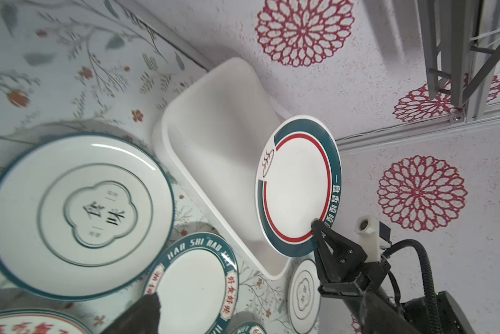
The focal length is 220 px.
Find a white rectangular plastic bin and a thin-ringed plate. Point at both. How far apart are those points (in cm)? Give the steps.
White rectangular plastic bin: pixel (216, 126), depth ~ 39.7 cm
Thin-ringed plate: pixel (299, 165), depth ~ 28.3 cm
Gap across the image ~ 15.3 cm
Depth gap = 39.7 - 28.3 = 11.4 cm
Straight-line distance = sqrt(gap across the image**2 + depth gap**2) = sqrt(15.3**2 + 11.4**2) = 19.1 cm
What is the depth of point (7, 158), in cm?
21.3
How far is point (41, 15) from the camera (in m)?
0.242
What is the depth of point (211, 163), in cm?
38.5
